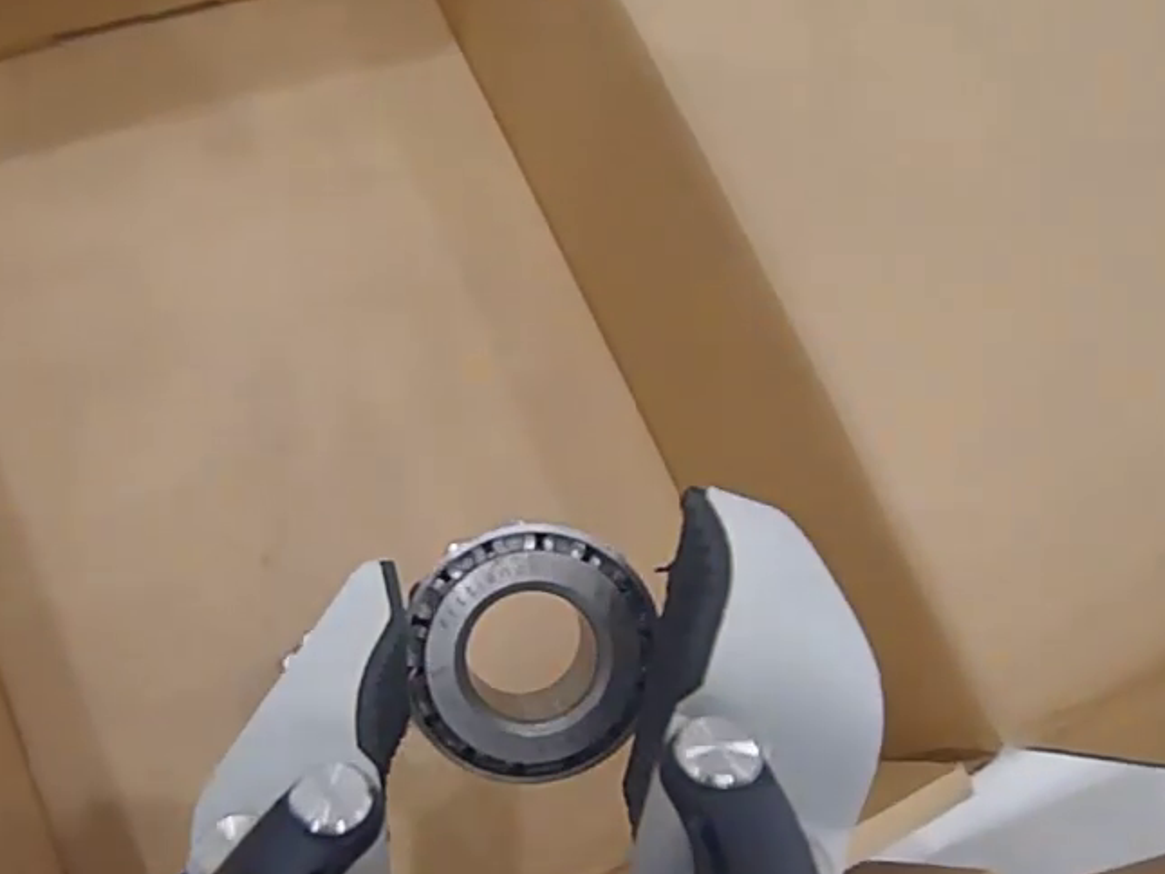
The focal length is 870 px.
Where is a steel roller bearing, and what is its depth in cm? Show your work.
Location: (524, 759)
Endpoints: (515, 782), (541, 527)
Apparent span = sqrt((541 - 515)^2 + (782 - 527)^2) = 256 px
Real span ≈ 3.7 cm
Depth = focal length * real span / apparent span = 870 * 3.7 / 256 = 12.6 cm
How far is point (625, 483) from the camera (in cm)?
26.0
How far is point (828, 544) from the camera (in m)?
0.217
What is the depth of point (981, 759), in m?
0.195
